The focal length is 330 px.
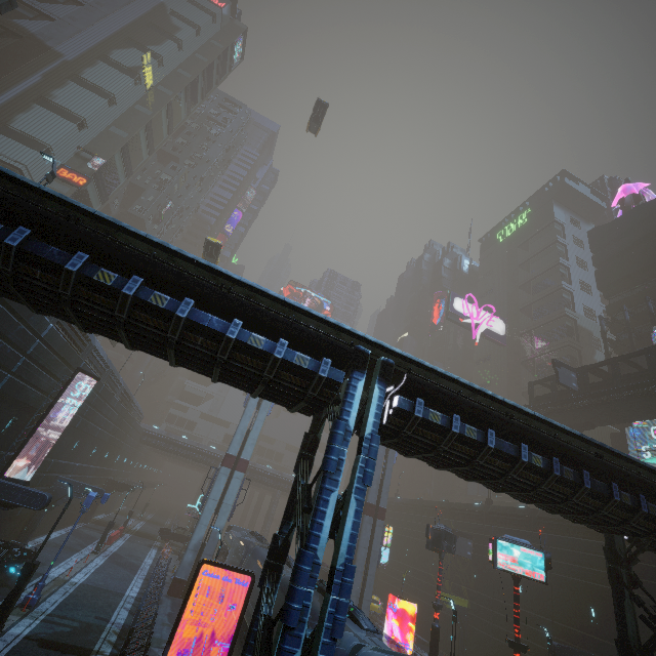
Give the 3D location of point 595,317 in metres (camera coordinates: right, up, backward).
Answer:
(47.44, 1.91, -58.28)

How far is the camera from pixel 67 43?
43.0 meters

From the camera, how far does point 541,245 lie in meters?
67.4

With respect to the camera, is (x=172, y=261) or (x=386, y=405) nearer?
(x=172, y=261)

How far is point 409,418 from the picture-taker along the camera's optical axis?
9.77 metres

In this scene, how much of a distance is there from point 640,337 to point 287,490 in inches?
2093

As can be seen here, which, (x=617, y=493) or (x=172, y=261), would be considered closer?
(x=172, y=261)

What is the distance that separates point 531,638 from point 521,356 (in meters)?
43.5

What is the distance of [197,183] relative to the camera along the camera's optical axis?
2685 inches

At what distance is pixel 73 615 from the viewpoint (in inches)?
664

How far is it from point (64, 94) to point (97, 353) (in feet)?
121

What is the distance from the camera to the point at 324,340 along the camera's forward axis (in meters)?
9.35

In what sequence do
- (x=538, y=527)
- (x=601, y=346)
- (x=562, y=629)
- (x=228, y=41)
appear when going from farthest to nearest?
(x=228, y=41)
(x=601, y=346)
(x=538, y=527)
(x=562, y=629)

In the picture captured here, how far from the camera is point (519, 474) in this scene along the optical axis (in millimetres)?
10656

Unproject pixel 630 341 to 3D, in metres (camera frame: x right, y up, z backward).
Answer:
(35.03, -1.60, -37.94)

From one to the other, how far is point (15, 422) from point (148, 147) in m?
47.4

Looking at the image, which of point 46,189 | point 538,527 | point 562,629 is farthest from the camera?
point 538,527

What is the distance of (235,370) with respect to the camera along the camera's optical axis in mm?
9117

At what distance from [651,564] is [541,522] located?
8.75 metres

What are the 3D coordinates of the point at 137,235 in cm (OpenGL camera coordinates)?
(-485, 237, -837)

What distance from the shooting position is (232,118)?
255 ft

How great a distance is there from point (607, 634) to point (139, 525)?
178 feet

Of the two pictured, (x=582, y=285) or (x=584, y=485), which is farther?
(x=582, y=285)
